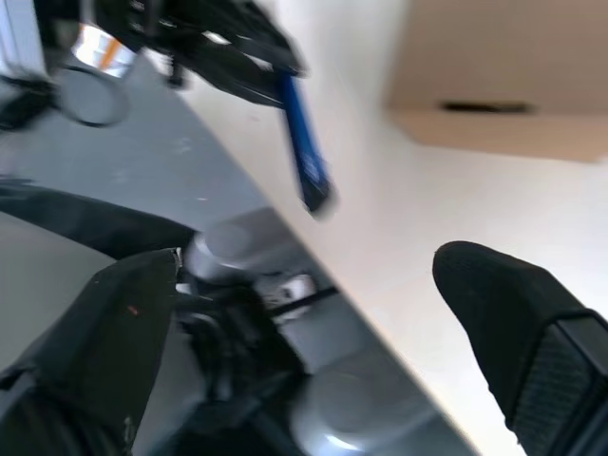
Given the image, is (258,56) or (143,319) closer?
(143,319)

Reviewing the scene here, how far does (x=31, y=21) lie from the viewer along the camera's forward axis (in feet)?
0.519

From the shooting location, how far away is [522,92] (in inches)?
5.88

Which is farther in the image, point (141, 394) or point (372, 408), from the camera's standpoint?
point (372, 408)

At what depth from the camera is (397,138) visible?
23.8 centimetres

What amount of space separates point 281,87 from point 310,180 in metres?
0.053

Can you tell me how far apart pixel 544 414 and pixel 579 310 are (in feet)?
0.062

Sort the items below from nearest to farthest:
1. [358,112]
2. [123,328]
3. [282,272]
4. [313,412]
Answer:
1. [123,328]
2. [358,112]
3. [313,412]
4. [282,272]

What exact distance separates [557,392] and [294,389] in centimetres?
34.1

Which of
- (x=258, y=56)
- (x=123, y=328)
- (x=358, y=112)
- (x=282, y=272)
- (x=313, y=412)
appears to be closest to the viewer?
(x=123, y=328)

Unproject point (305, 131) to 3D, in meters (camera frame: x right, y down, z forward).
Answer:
(0.004, -0.043, 0.172)

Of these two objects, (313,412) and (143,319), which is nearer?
(143,319)

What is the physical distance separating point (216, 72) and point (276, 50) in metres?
0.035

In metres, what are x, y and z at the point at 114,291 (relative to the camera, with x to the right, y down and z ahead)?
(-0.034, 0.012, 0.069)

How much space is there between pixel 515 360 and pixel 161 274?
0.077 m

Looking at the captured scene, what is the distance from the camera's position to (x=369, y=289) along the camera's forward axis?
0.779ft

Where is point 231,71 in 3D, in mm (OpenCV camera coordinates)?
(-33, -77, 186)

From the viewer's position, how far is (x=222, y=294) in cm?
43.8

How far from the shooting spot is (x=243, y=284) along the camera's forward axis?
465mm

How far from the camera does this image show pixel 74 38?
7.01 inches

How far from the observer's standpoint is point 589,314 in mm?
62

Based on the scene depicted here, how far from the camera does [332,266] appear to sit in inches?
9.96

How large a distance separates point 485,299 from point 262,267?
1.304 feet
